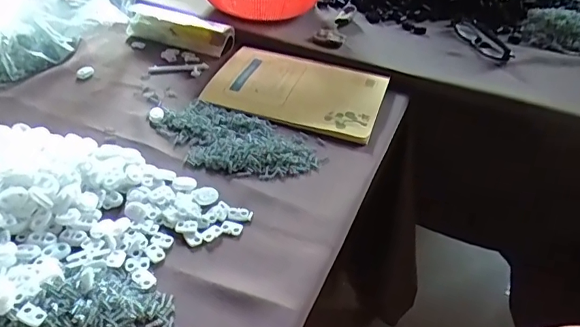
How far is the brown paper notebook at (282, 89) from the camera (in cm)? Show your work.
Edges: (216, 72), (378, 112)
Real size ~ 20.4 cm
Size in pixels = sqrt((378 - 216)**2 + (112 - 72)**2) = 167 px
Focal length ~ 480 px
Depth = focal length * real size / size in pixels = 480 * 20.4 / 167 = 58.6 cm
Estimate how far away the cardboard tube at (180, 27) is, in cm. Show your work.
Edges: (129, 18), (234, 44)
Real size ~ 15.1 cm
Size in pixels = sqrt((234 - 129)**2 + (44 - 18)**2) = 108 px
Depth = focal length * real size / size in pixels = 480 * 15.1 / 108 = 67.1 cm
